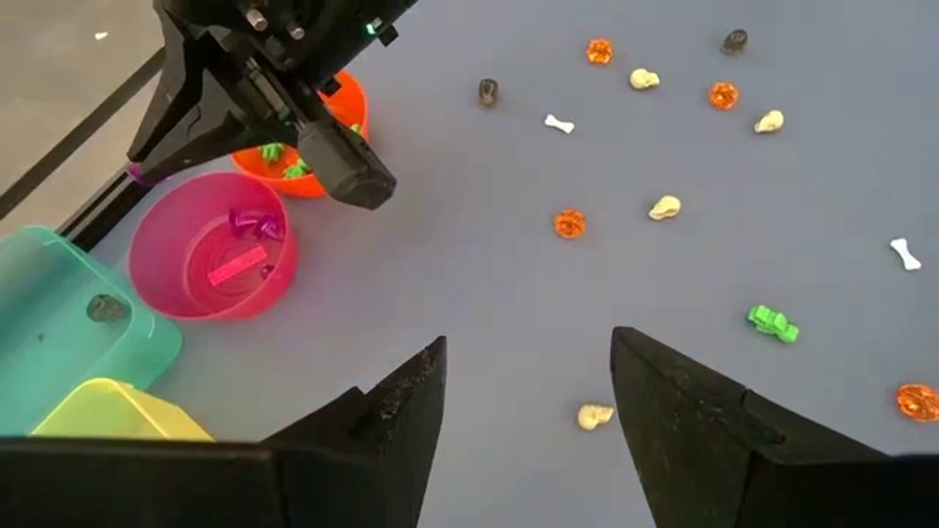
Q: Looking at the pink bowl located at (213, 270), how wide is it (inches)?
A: 4.8 in.
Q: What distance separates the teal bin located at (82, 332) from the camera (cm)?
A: 37.0 cm.
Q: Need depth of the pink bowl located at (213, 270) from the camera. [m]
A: 0.381 m.
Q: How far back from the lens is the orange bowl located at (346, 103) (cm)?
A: 41.2 cm.
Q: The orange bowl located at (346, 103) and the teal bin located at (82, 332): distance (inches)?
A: 11.0 in.
